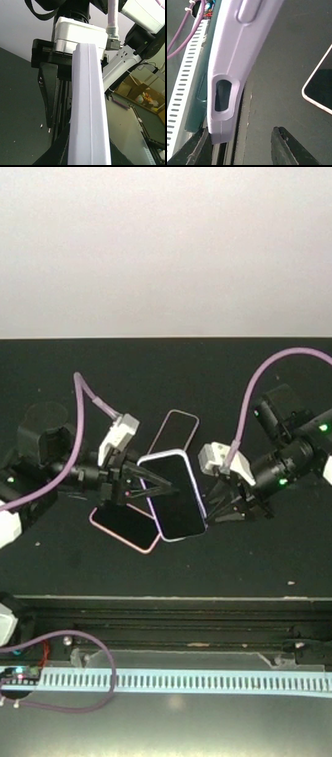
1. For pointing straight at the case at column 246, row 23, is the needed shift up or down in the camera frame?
up
